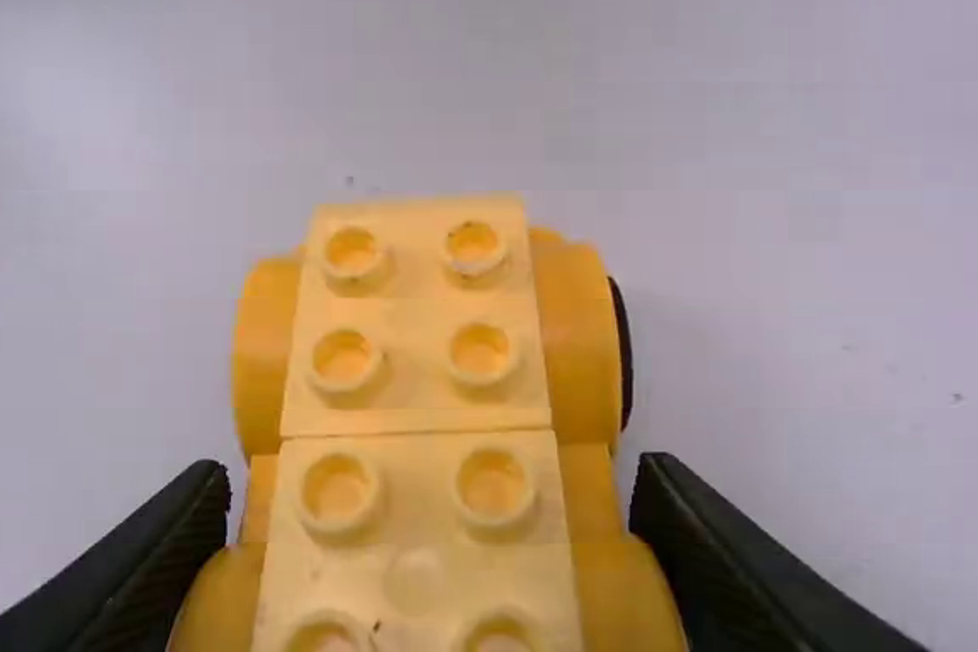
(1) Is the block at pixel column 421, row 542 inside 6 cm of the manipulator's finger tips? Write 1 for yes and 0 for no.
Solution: 1
